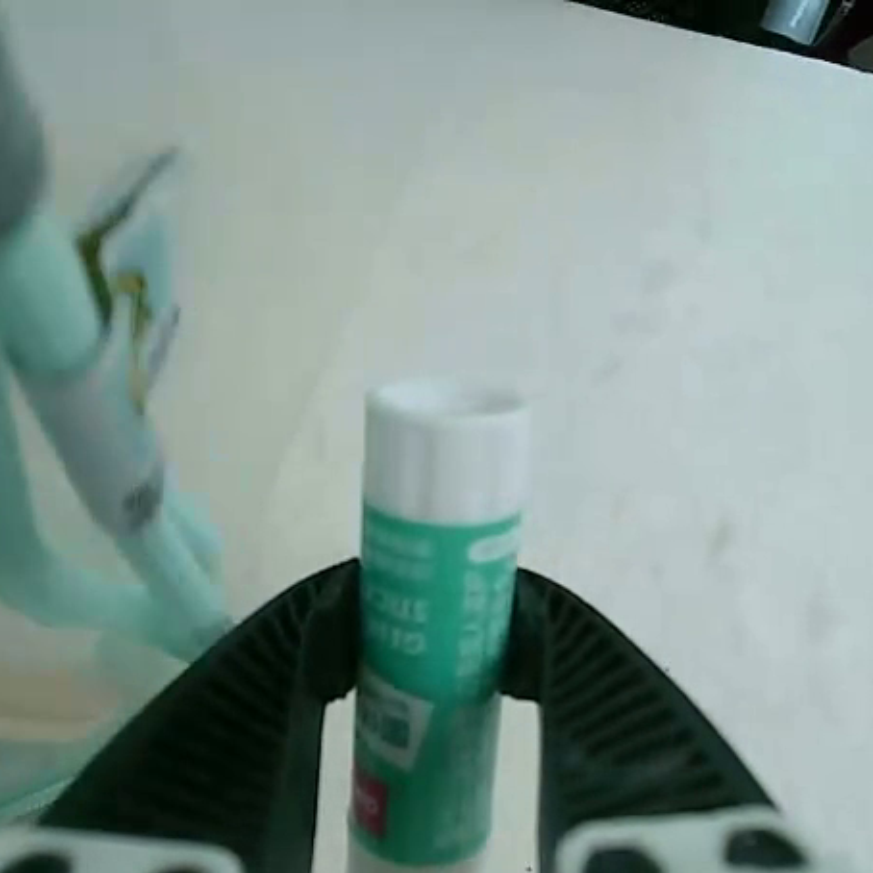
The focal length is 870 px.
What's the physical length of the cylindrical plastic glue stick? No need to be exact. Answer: roughly 71 millimeters
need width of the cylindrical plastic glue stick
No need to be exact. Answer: roughly 21 millimeters
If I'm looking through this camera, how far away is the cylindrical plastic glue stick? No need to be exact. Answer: roughly 122 millimeters
